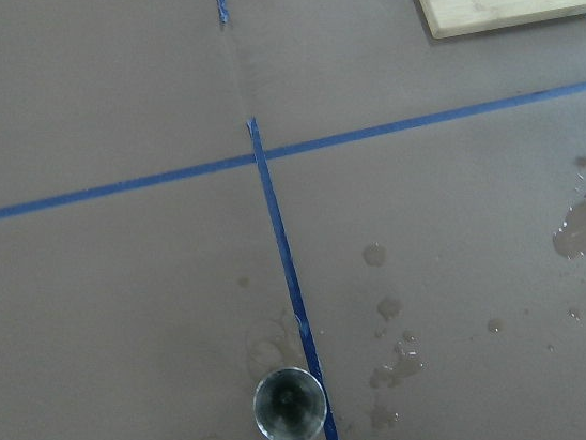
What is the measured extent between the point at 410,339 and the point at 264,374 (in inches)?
5.31

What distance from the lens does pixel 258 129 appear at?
1.624 feet

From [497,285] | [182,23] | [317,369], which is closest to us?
[317,369]

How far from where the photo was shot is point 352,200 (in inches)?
19.00

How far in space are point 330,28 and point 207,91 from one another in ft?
0.487

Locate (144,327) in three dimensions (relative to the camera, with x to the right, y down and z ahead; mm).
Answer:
(-132, 95, 441)

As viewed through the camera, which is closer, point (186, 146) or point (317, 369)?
point (317, 369)

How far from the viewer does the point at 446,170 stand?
0.497m

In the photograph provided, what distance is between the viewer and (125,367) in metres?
0.432

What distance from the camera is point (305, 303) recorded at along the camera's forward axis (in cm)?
45.6

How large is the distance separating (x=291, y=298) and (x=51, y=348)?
0.215m

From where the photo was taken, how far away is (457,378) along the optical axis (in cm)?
44.9

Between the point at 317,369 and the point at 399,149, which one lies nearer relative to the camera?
the point at 317,369

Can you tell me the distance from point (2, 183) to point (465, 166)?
1.469ft

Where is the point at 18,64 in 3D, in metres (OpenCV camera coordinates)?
(-0.276, -0.156, 0.494)

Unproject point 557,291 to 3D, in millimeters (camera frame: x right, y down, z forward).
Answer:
(250, 68, 474)

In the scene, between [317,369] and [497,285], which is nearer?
[317,369]

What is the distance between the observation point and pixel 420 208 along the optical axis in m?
0.485

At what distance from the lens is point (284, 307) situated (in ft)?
1.488

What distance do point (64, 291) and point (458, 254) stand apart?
0.365m

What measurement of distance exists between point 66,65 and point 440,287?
0.427 m

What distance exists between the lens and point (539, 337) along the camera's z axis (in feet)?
1.516

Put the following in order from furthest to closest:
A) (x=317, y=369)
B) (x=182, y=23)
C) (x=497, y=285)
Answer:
(x=182, y=23) → (x=497, y=285) → (x=317, y=369)
